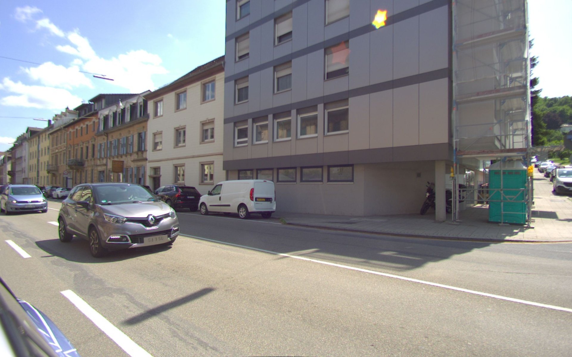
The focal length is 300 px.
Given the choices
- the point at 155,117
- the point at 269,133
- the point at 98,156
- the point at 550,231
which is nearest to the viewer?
the point at 550,231

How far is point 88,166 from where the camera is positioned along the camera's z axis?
4012 cm

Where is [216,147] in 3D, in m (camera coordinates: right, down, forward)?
(-4.68, -2.08, 21.33)

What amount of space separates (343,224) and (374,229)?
54.7 inches

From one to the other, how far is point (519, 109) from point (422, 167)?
13.9ft

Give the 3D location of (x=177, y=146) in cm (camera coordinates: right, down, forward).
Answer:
(-894, -258, 2543)

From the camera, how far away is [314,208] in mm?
15630

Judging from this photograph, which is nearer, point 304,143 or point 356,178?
point 356,178

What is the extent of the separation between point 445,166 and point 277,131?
9.09 meters

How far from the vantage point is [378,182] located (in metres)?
14.0

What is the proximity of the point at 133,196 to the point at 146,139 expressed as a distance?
2274 centimetres

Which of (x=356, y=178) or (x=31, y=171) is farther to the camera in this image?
(x=31, y=171)

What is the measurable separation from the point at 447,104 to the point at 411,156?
224cm

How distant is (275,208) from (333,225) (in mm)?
4252

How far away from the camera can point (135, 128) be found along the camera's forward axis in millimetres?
30510

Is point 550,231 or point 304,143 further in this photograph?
point 304,143

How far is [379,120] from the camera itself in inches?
510

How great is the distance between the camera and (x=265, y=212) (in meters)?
13.8

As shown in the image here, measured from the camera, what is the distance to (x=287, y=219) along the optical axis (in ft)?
45.3

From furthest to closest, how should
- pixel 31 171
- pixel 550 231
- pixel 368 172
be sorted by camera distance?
1. pixel 31 171
2. pixel 368 172
3. pixel 550 231

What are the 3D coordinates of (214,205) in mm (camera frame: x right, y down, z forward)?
(-3387, 1393, 15080)

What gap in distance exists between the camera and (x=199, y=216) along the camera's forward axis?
51.7 ft

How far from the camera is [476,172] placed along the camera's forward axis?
17448mm
